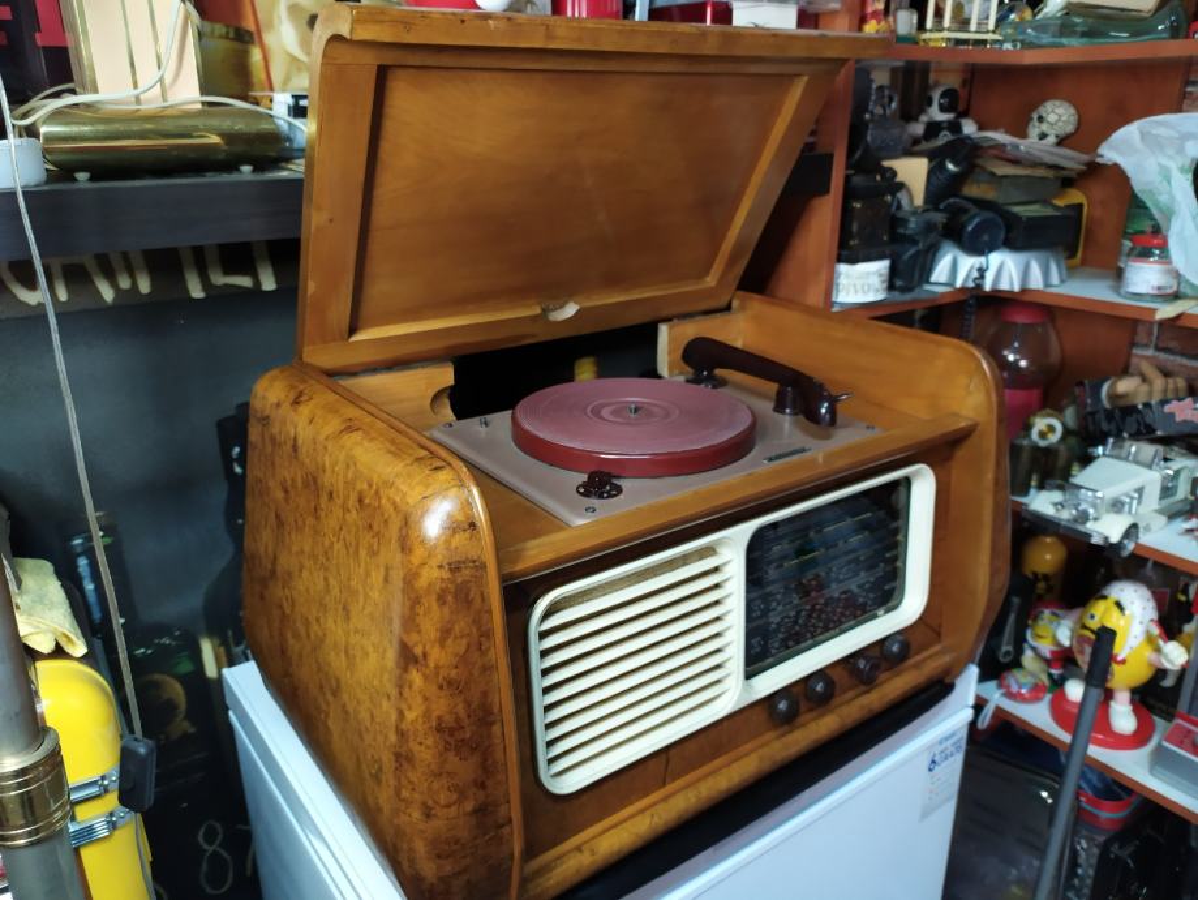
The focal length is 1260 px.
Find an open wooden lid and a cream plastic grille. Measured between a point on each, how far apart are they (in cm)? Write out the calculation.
Open wooden lid: pixel (539, 176), depth ≈ 116.0 cm
Cream plastic grille: pixel (631, 663), depth ≈ 104.7 cm
Difference across the image ≈ 43.8 cm
Depth difference = 116.0 − 104.7 = 11.3 cm
Distance = √(difference across the image² + depth difference²) = √(43.8² + 11.3²) = 45.2 cm
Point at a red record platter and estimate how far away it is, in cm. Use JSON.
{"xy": [634, 425], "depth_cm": 115.4}
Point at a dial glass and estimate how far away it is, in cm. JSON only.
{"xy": [823, 573], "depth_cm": 117.6}
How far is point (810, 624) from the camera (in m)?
1.179
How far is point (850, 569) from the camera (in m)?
1.201
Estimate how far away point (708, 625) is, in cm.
109.5
